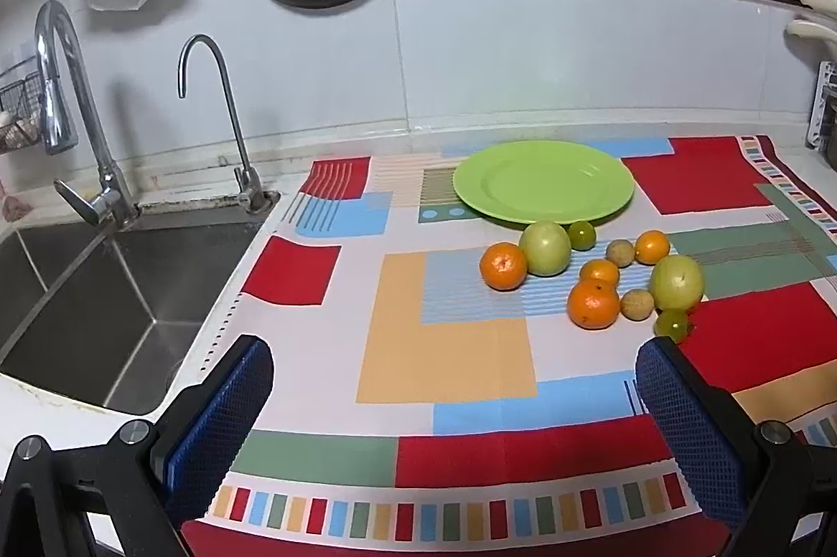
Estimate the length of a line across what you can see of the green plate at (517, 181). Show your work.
True span ≈ 21.9 cm
Opposite edges: (453, 182), (634, 182)
Apparent span = 634 − 453 = 181 px
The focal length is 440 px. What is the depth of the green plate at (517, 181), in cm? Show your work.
Distance from the camera = focal length × true span ÷ apparent span = 440 × 21.9 ÷ 181 = 53.2 cm
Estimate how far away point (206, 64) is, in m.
0.566
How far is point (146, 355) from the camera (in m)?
0.396
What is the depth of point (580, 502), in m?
0.209
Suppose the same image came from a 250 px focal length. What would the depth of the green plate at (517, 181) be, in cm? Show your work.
Distance from the camera = focal length × true span ÷ apparent span = 250 × 21.9 ÷ 181 = 30.2 cm
